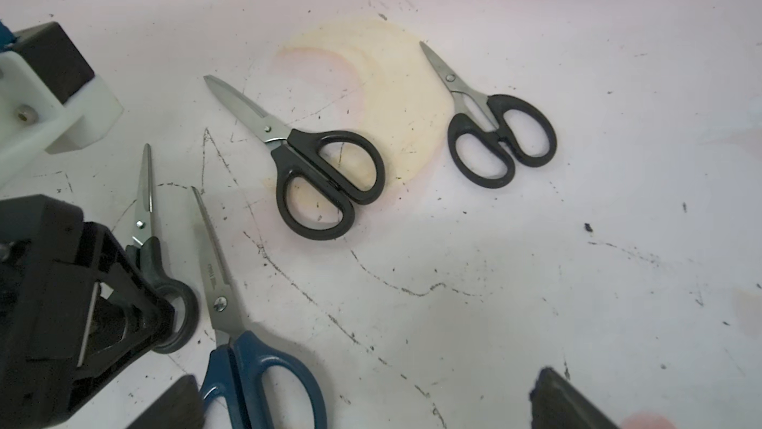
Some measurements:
If the jaws kept going straight ahead, would they pass within 37 mm of the blue-handled scissors located at <240, 359>?
Answer: No.
If the gripper moves 50 mm in the direction it points, is it still short of the blue-handled scissors located at <240, 359>, or not?
Answer: Yes.
